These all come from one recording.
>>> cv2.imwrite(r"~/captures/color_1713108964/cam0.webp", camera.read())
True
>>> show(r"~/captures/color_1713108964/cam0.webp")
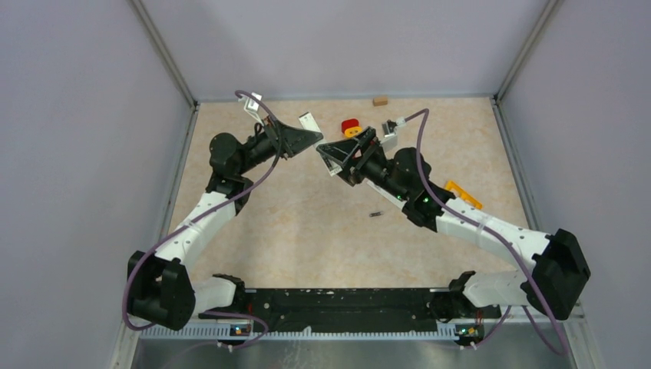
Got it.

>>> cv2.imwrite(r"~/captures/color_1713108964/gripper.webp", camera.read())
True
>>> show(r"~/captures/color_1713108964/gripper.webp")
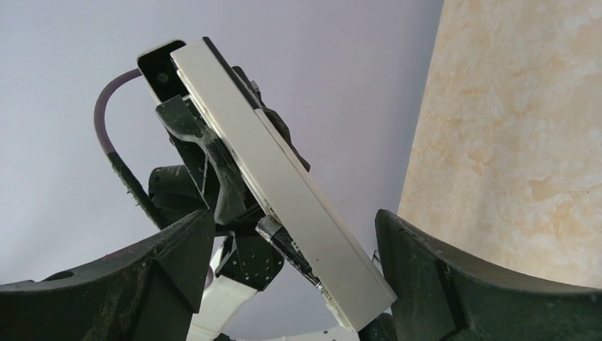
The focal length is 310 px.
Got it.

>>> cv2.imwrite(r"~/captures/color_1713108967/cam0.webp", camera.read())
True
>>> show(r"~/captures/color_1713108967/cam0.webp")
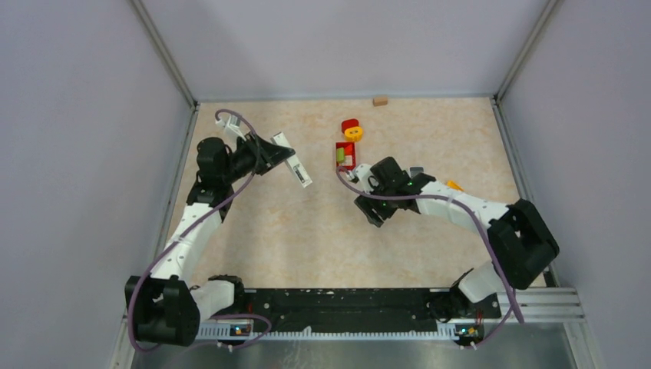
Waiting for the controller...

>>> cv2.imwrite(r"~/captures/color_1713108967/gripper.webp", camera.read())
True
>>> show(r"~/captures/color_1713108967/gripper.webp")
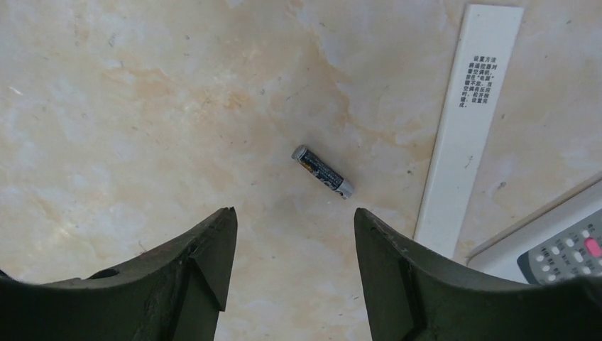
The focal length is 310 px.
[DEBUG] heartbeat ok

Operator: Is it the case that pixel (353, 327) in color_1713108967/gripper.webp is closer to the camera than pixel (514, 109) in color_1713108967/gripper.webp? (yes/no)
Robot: No.
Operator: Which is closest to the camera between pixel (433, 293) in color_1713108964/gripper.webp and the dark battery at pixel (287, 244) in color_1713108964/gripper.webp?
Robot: pixel (433, 293) in color_1713108964/gripper.webp
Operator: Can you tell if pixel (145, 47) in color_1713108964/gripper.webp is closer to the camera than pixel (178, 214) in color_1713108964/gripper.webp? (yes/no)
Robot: No.
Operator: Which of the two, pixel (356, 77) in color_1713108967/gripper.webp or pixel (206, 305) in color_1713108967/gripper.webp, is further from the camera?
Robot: pixel (356, 77) in color_1713108967/gripper.webp
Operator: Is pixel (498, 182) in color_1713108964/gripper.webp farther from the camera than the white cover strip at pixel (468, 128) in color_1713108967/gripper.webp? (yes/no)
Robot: Yes.
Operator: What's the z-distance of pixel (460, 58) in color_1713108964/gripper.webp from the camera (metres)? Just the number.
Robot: 0.558
